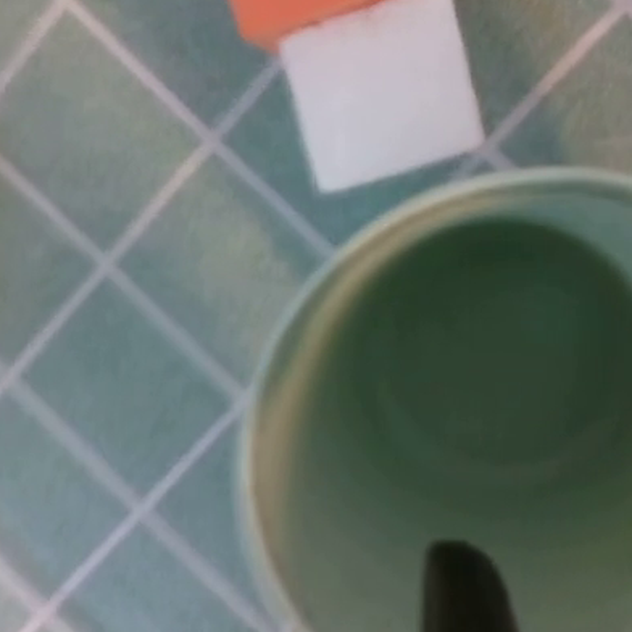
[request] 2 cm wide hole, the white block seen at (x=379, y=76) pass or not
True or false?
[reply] False.
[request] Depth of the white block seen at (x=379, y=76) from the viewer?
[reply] About 19.3 cm.
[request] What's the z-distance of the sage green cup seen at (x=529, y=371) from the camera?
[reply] About 21.9 cm.
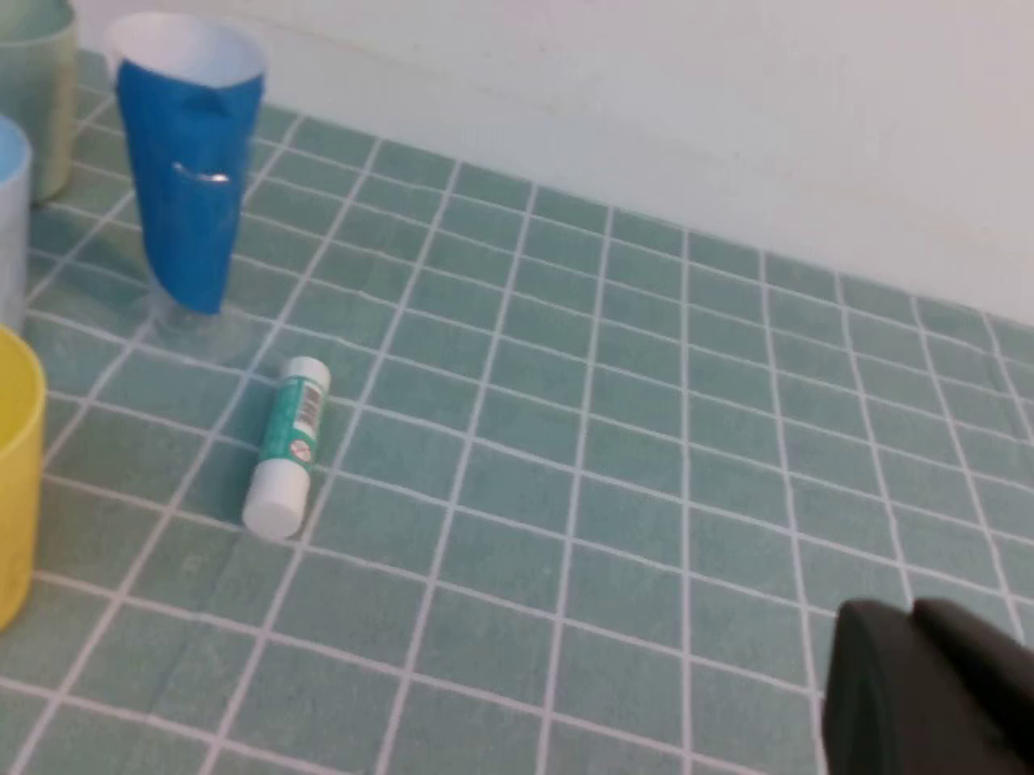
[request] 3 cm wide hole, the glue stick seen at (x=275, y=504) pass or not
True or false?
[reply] True.
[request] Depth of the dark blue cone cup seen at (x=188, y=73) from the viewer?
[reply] About 36.4 cm.
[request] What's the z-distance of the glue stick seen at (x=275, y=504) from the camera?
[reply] About 34.6 cm.
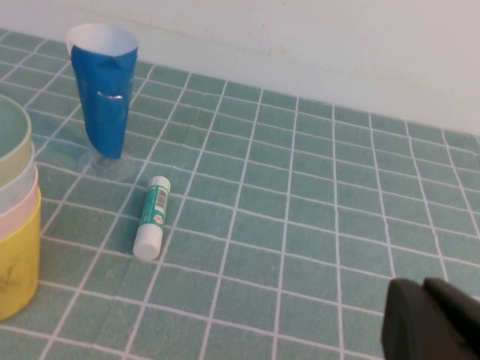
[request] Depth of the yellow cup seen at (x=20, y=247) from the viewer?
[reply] About 26.4 cm.
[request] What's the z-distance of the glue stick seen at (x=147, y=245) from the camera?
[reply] About 35.3 cm.
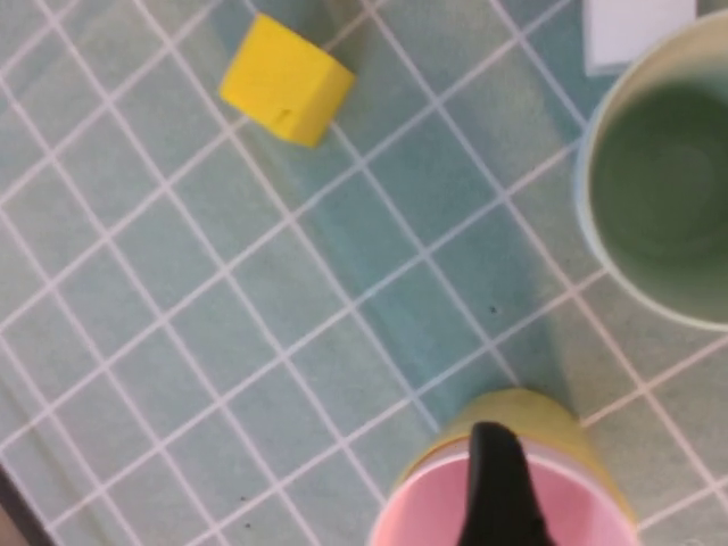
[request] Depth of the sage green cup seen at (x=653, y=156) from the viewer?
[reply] About 26.4 cm.
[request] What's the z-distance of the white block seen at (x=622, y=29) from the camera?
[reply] About 24.2 cm.
